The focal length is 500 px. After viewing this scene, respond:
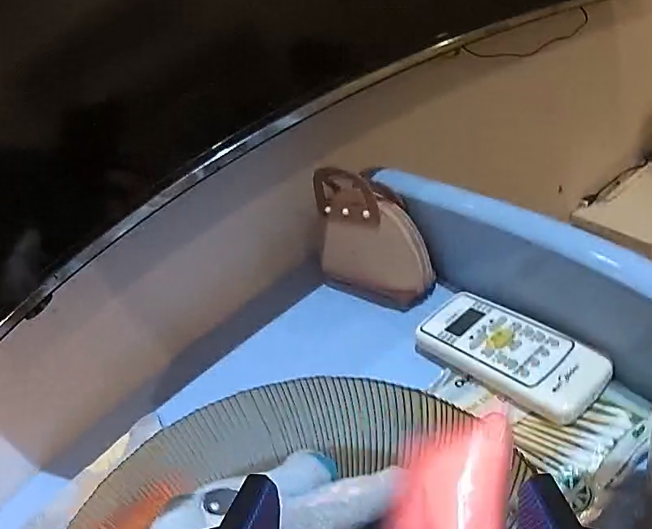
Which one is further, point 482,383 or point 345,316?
point 345,316

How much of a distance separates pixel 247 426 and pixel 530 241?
0.201 meters

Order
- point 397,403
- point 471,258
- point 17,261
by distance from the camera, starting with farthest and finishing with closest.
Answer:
point 471,258 > point 17,261 > point 397,403

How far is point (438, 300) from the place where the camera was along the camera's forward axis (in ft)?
1.258

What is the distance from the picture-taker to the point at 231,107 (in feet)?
1.064

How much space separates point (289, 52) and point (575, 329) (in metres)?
0.266

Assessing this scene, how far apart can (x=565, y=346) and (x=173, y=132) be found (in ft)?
0.932

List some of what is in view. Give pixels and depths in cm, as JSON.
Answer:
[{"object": "bowl", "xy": [308, 421], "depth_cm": 27.2}]

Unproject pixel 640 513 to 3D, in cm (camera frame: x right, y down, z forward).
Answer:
(14.4, 11.1, 17.4)

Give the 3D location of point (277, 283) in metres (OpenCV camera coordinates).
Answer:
(-0.049, 0.018, 0.503)

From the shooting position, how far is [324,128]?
476 mm

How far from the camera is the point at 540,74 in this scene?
1.890 ft

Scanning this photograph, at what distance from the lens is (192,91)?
31.0 cm

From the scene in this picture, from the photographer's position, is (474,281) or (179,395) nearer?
(474,281)

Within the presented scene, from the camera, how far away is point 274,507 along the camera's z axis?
0.106 m

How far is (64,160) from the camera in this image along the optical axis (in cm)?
28.4

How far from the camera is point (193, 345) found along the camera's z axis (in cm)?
47.9

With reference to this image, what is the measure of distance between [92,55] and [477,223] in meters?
0.275
